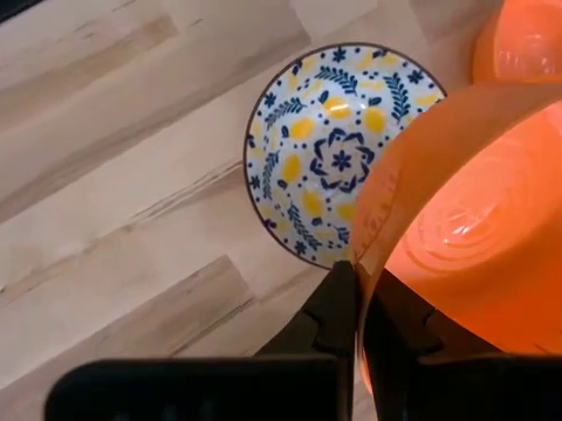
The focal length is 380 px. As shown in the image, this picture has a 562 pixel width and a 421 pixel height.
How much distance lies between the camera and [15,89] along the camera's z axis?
0.803ft

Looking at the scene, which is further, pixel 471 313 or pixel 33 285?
pixel 33 285

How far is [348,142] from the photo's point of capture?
24.5 cm

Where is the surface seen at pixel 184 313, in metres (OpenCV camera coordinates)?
(-0.064, 0.070, 0.266)

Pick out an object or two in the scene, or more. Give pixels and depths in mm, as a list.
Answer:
- empty flowered bowl (334,158): 246 mm
- orange bowl (527,222): 135 mm

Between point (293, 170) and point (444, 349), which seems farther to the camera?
point (293, 170)

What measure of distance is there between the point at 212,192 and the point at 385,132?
119 millimetres

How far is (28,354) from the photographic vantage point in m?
0.27

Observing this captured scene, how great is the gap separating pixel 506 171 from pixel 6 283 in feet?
0.96

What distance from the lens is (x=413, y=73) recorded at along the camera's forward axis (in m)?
0.20

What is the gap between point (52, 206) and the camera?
0.26 meters

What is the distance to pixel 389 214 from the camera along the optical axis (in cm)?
8.8

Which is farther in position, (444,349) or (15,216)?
(15,216)

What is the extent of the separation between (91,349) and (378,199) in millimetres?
245

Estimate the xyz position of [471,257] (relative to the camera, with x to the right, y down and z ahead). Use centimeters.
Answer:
(7.3, 1.8, 13.8)

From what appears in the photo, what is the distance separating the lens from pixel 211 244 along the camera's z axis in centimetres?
26.1

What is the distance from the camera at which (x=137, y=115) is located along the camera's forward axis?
24.8 cm

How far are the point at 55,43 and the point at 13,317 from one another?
6.88 inches
